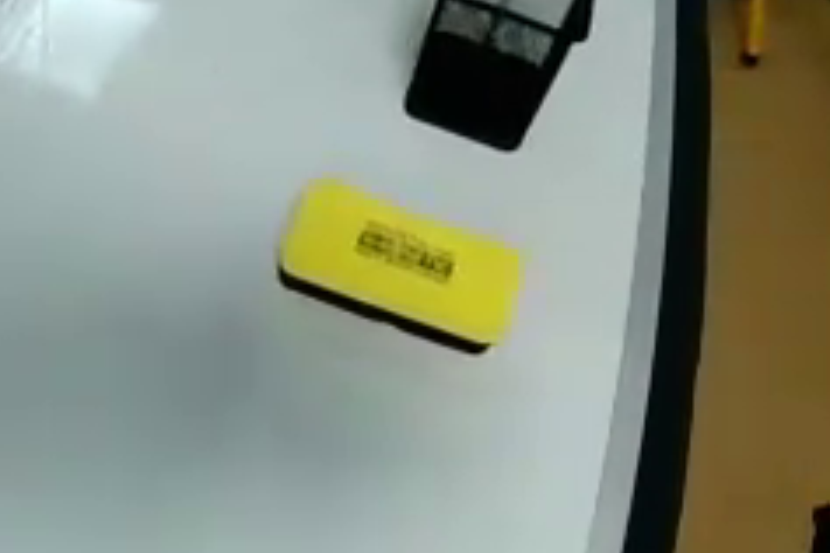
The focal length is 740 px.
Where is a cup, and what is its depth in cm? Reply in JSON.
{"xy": [506, 26], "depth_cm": 34.6}
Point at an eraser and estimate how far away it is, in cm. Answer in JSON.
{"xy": [400, 260], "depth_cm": 34.2}
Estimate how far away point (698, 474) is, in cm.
115.6
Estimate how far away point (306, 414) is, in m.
0.318
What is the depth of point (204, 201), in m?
0.368
